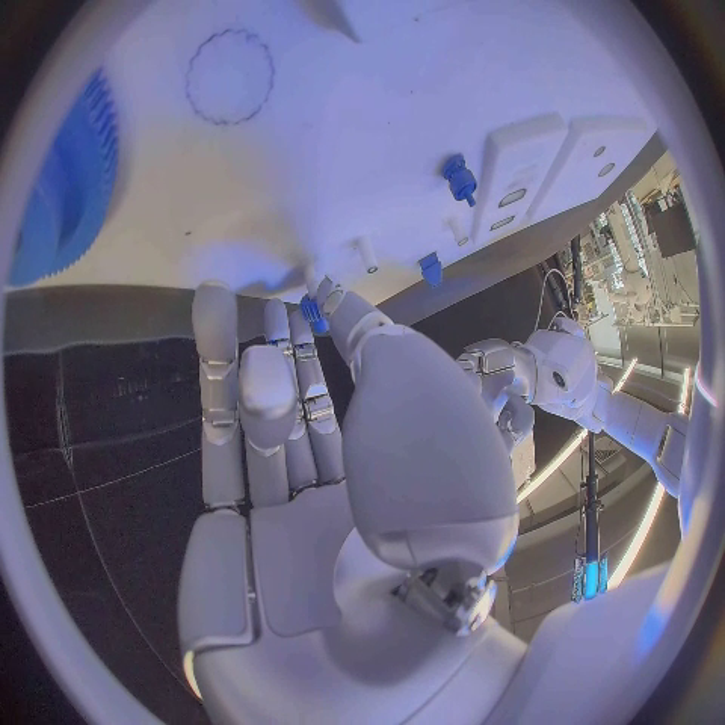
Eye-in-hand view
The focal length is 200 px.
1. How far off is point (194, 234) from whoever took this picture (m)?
Roughly 0.065 m.
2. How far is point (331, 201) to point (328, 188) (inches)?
Roughly 0.3 in.
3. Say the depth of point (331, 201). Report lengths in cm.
Roughly 8.7 cm.
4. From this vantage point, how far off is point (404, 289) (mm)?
Roughly 268 mm.
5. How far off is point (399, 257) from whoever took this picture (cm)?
Roughly 17.2 cm.
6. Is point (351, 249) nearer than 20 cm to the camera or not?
Yes.
